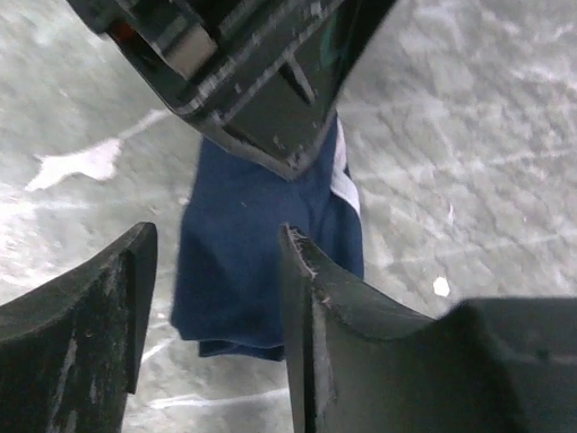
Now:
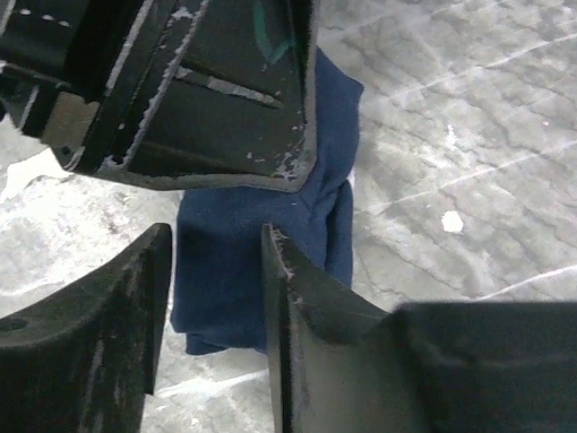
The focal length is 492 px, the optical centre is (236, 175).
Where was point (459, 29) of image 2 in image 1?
[470, 128]
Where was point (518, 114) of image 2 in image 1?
[505, 207]
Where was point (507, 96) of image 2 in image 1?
[499, 190]
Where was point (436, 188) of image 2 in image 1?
[432, 255]
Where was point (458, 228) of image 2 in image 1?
[445, 293]
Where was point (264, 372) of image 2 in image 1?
[258, 395]
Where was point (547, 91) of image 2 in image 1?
[529, 193]
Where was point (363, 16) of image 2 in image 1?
[396, 99]
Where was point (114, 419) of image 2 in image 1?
on the gripper
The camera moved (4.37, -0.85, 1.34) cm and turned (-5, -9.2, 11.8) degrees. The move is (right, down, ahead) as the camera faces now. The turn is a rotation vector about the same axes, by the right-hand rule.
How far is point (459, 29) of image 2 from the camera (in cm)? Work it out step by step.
Match in image 1: (470, 128)
Lens distortion: small
Corrected for the turn = (470, 128) rotated by (5, 9.2, -11.8) degrees = (559, 16)
Shift in x = 559 - 459 = 100 px
Pixels from centre = 559 - 236 = 323 px
Depth = (focal length * move right - pixels from centre * move ahead) / shift = (492 * 4.37 - 323 * 1.34) / 100 = (2150.04 - 432.82) / 100 = 1717.22 / 100 = 17.2 cm
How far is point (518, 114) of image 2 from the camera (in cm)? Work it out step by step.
Match in image 1: (505, 207)
Lens distortion: small
Corrected for the turn = (505, 207) rotated by (5, 9.2, -11.8) degrees = (616, 95)
Shift in x = 616 - 518 = 98 px
Pixels from centre = 616 - 236 = 380 px
Depth = (focal length * move right - pixels from centre * move ahead) / shift = (492 * 4.37 - 380 * 1.34) / 98 = (2150.04 - 509.2) / 98 = 1640.84 / 98 = 16.7 cm
